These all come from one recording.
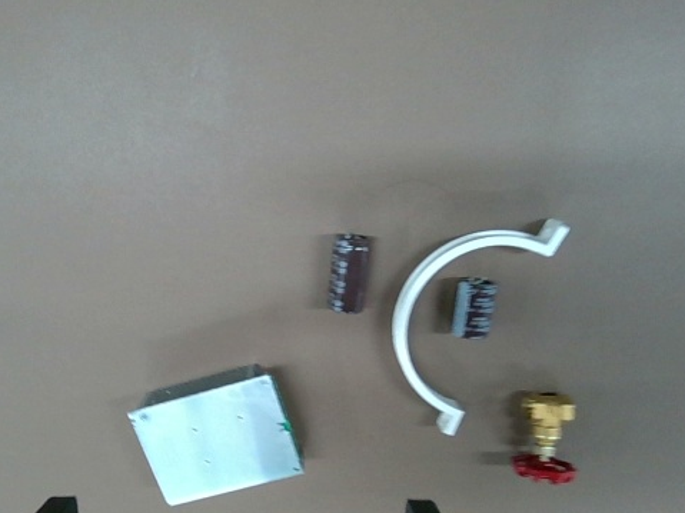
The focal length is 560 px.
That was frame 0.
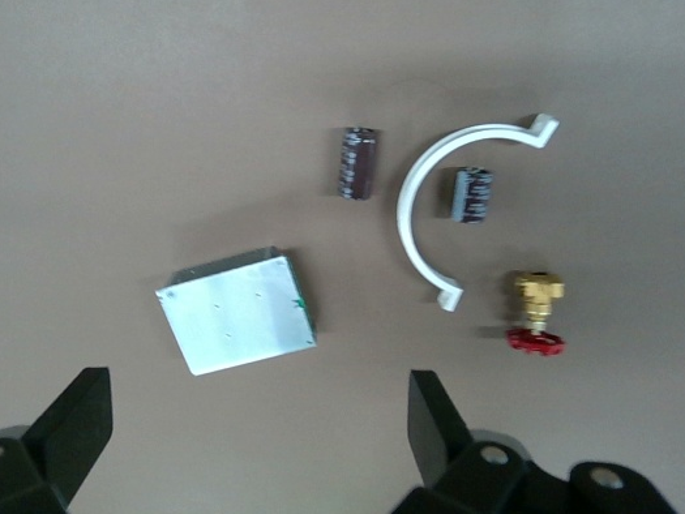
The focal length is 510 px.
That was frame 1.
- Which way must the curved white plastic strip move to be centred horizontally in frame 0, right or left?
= left
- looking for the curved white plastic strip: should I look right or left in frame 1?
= right
